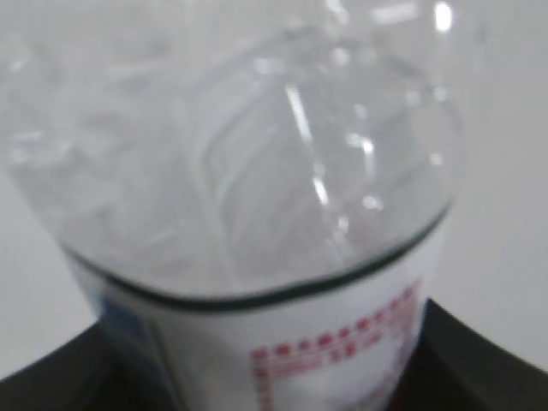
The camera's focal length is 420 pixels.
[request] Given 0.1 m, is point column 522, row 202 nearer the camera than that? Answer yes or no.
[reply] no
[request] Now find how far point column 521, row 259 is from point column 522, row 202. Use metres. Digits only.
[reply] 0.038
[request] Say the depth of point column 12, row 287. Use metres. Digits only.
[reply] 0.323
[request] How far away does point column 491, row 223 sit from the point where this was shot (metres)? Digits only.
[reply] 0.288
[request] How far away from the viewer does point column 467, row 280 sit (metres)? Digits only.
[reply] 0.284
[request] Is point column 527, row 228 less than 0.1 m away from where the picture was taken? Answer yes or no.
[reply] no
